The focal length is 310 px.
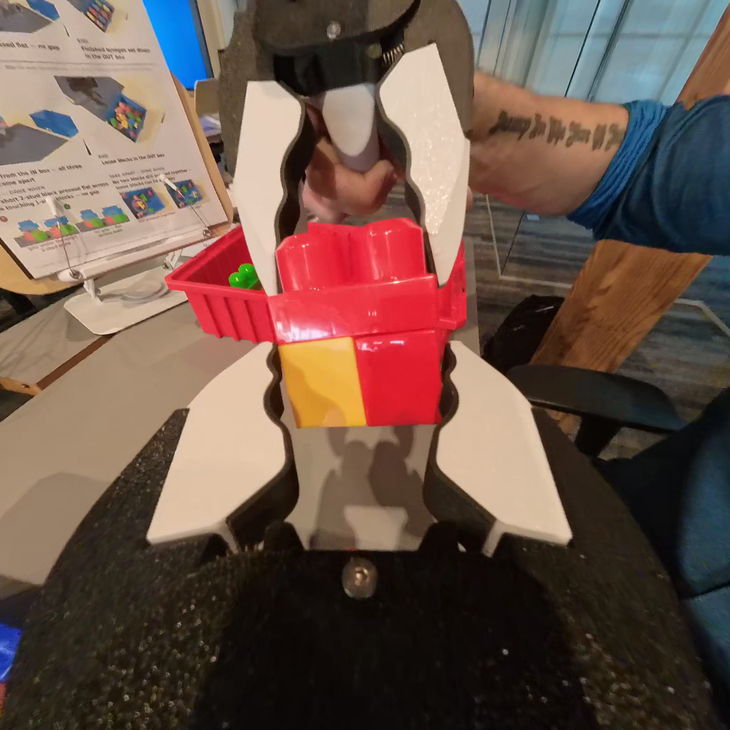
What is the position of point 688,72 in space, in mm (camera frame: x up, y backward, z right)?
(3333, -3493, 3688)

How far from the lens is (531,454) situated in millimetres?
75

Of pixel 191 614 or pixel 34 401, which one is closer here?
pixel 191 614

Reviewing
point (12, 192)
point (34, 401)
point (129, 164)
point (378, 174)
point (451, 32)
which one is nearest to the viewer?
point (451, 32)

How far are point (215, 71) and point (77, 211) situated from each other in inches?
193.20

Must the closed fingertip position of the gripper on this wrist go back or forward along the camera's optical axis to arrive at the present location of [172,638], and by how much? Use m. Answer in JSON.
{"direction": "back", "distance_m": 0.101}

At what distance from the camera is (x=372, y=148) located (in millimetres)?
162

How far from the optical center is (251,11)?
127 millimetres

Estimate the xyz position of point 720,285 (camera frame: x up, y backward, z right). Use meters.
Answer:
(0.601, -2.320, 2.695)

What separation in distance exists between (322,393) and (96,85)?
560 mm

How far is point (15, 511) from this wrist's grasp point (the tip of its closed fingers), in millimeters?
405

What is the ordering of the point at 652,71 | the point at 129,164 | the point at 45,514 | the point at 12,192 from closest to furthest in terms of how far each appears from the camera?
the point at 45,514, the point at 12,192, the point at 129,164, the point at 652,71

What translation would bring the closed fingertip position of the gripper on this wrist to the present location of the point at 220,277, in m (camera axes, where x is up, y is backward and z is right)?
(0.142, -0.387, -0.249)

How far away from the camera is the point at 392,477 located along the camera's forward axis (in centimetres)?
33.4

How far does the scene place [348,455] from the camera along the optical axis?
0.352 meters

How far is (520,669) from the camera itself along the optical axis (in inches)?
1.58

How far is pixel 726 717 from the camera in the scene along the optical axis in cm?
20.8

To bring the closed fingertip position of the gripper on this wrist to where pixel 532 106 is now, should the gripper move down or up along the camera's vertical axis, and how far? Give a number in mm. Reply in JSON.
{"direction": "up", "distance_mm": 198}

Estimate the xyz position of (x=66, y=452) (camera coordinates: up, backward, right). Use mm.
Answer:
(-99, -346, -337)

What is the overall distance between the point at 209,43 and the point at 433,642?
574.4 cm

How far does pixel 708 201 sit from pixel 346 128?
1.027 feet

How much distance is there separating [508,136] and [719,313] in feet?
9.487

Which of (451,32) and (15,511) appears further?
(15,511)

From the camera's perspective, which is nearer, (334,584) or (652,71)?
(334,584)

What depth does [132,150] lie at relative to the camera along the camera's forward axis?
43.2 cm

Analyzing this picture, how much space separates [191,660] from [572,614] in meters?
0.054

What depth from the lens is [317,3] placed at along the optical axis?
0.402 ft
